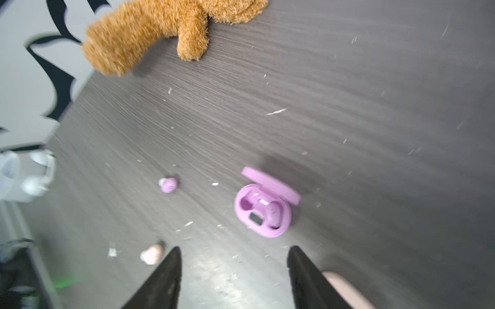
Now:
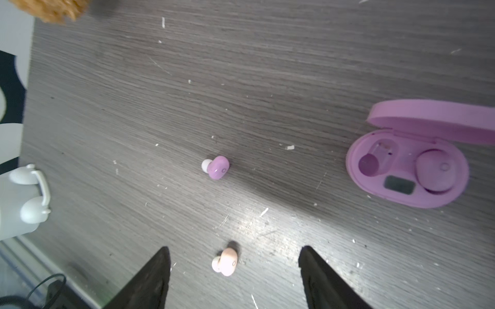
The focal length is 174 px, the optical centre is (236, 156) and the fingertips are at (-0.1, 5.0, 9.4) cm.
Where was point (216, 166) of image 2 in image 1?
[168, 184]
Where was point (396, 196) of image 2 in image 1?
[253, 226]
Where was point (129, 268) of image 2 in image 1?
[83, 248]
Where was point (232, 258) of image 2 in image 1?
[156, 251]
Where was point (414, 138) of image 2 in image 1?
[267, 193]
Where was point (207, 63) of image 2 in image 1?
[185, 120]
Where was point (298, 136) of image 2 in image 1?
[221, 178]
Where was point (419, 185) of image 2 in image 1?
[265, 221]
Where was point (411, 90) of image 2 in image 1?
[281, 168]
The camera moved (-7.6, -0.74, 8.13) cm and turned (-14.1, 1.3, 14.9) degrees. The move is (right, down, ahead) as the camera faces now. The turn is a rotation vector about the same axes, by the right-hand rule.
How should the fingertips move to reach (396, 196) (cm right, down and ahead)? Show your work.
In image 1: (253, 226)
Lens distortion: small
Corrected for the turn = (253, 226) rotated by (14.1, -1.3, -14.9) degrees = (259, 175)
Disparity in x = 259 - 396 = -137 px
Pixels from centre = 259 - 236 = 23 px
Depth = (focal length · move right - pixels from centre · move ahead) / disparity = (174 · (-7.6) - 23 · 8.13) / (-137) = (-1322.4 - 186.99) / (-137) = -1509.39 / (-137) = 11.0 cm
Right of the camera ≈ 10.2 cm
Down from the camera ≈ 2.4 cm
Offset = (right, down, depth) - fingertips = (10.2, 2.4, 11.0) - (-0.1, 5.0, 9.4) = (10.3, -2.6, 1.6) cm
Would the fingertips close on that exact spot? no
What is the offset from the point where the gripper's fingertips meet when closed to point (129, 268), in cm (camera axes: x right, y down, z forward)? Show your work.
In image 1: (83, 248)
Lens distortion: small
Corrected for the turn = (83, 248) rotated by (14.1, -1.3, -14.9) degrees = (115, 232)
Disparity in y = 232 - 268 = -36 px
Pixels from centre = 232 - 156 = 76 px
Depth = (focal length · move down - pixels from centre · move ahead) / disparity = (174 · (-0.74) - 76 · 8.13) / (-36) = (-128.76 - 617.88) / (-36) = -746.64 / (-36) = 20.7 cm
Right of the camera ≈ -12.8 cm
Down from the camera ≈ 12.5 cm
Offset = (right, down, depth) - fingertips = (-12.8, 12.5, 20.7) - (-0.1, 5.0, 9.4) = (-12.7, 7.5, 11.3) cm
Would the fingertips close on that exact spot? no
